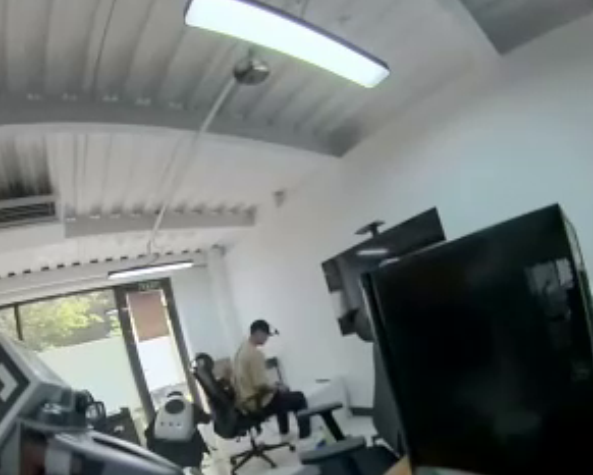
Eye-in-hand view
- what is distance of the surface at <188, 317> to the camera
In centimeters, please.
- 510.1 centimeters
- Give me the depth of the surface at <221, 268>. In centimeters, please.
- 540.2 centimeters
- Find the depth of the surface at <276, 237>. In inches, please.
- 161.9 inches
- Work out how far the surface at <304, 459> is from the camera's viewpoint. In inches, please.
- 32.6 inches
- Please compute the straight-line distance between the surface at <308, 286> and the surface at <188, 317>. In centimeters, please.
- 263.0 centimeters
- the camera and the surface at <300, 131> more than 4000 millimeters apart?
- no
